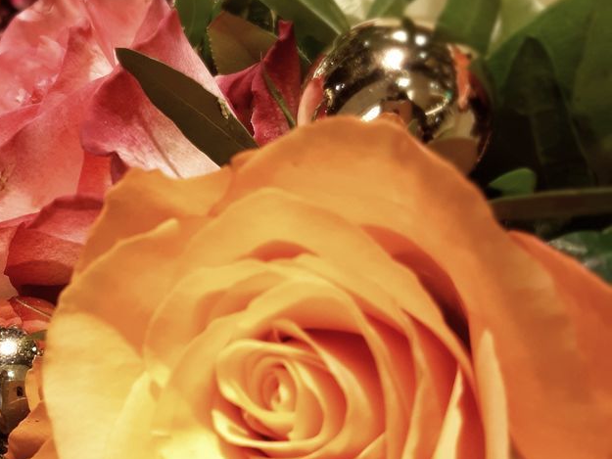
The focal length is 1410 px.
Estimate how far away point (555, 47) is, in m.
0.230
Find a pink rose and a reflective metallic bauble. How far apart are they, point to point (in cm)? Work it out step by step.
Pink rose: at (33, 144), depth ≈ 21.0 cm
Reflective metallic bauble: at (402, 86), depth ≈ 21.0 cm
Gap across the image ≈ 5.6 cm
Depth gap = 21.0 − 21.0 = 0.0 cm
Total distance = √(gap across the image² + depth gap²) = √(5.6² + 0.0²) = 5.6 cm
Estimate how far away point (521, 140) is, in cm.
22.9
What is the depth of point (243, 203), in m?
0.171
